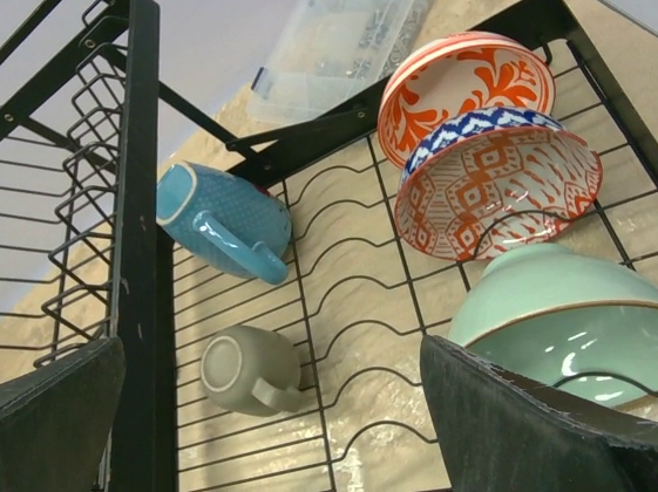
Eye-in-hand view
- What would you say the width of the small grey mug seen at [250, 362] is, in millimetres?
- approximately 73 millimetres
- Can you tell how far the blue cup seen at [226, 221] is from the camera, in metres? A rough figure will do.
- approximately 0.39 metres
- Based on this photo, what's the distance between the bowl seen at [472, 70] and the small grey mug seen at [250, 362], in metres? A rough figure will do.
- approximately 0.26 metres
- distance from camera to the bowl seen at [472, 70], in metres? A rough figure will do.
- approximately 0.36 metres
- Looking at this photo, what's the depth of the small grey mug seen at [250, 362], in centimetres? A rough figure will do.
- approximately 36 centimetres
